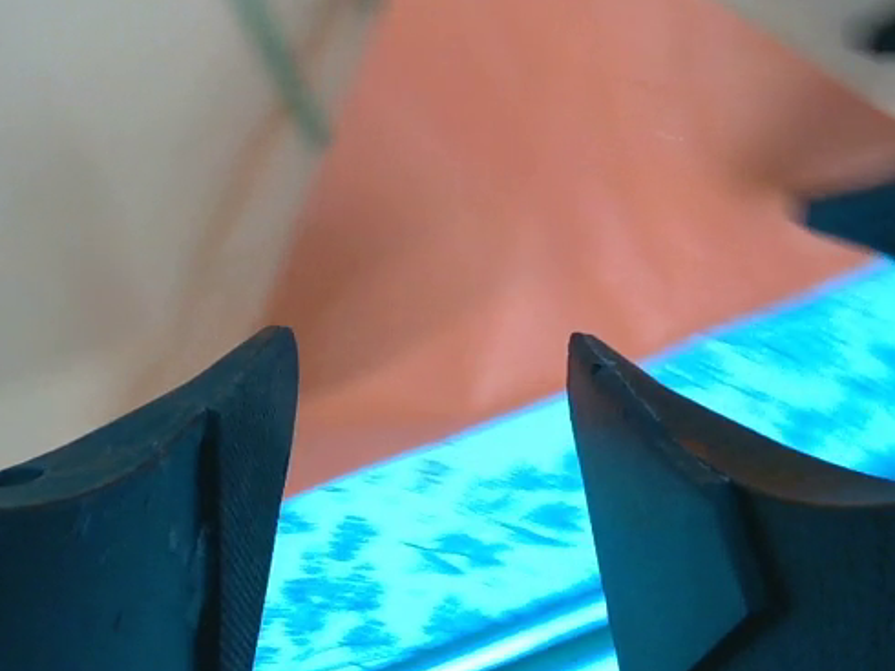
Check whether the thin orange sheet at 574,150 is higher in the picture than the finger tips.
Yes.
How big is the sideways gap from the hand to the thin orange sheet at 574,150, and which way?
It's 2 in right.
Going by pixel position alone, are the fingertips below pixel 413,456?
No.
